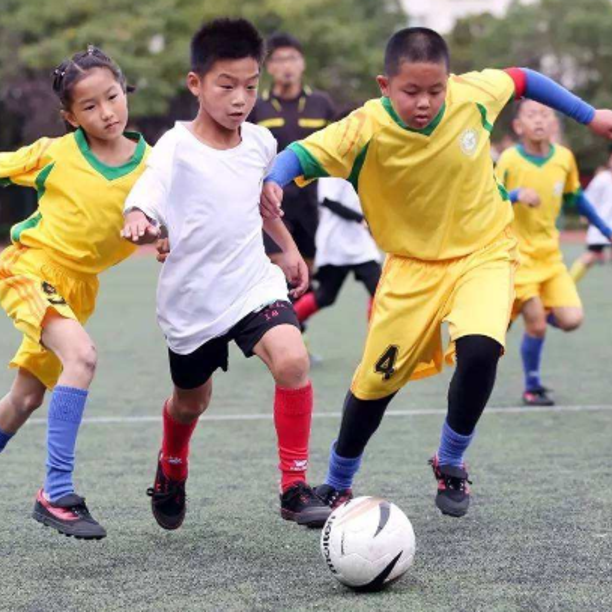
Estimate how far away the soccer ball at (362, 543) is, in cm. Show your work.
Endpoints: (319, 543), (416, 543)
Actual size: about 28.2 cm
Size in pixels = 416 - 319 = 97 px
Focal length: about 1520 px
Distance = focal length * actual size / size in pixels = 1520 * 28.2 / 97 = 441.9 cm
